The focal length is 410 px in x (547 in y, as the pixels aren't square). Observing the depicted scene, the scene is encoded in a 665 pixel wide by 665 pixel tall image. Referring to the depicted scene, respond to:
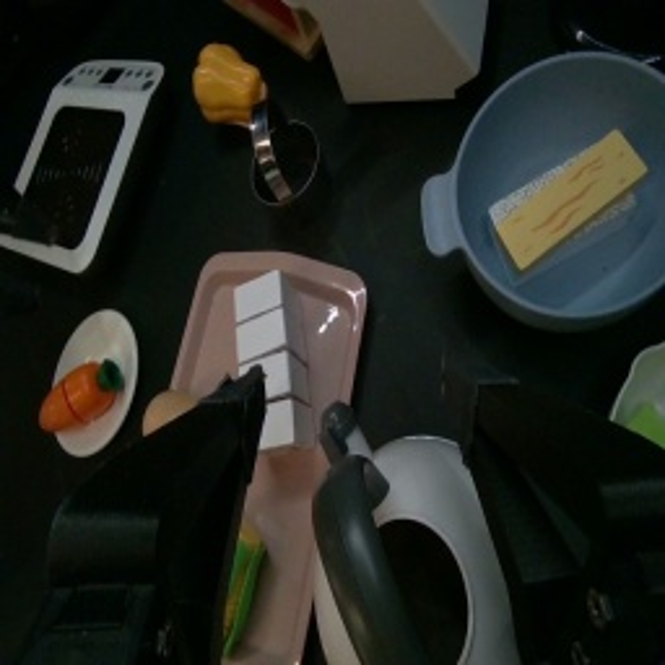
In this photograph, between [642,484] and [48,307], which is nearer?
[642,484]

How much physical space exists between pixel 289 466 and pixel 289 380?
5.3 cm

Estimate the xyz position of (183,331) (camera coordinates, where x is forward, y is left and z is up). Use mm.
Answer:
(359, 131, 2)

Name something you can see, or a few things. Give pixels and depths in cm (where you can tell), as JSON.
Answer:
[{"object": "white kettle", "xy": [429, 559]}, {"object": "blue bowl", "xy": [494, 144], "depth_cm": 25.7}, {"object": "grater", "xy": [84, 164], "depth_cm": 40.7}]

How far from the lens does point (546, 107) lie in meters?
0.249

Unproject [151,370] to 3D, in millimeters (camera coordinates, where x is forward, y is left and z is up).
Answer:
(362, 160, -24)

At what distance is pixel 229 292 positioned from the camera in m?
0.349

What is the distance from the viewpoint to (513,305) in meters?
0.219

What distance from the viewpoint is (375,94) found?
12.89 inches

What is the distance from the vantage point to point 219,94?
0.358 meters

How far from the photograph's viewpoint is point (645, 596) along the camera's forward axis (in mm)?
68

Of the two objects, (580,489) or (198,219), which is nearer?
(580,489)

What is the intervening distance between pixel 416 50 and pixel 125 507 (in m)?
0.288

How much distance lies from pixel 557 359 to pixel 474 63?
0.161m

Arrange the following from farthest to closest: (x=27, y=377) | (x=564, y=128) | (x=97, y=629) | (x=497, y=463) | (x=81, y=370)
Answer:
(x=27, y=377) → (x=81, y=370) → (x=564, y=128) → (x=497, y=463) → (x=97, y=629)

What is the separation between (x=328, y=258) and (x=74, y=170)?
286mm

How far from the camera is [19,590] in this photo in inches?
14.02

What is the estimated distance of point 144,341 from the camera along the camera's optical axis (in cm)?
37.5
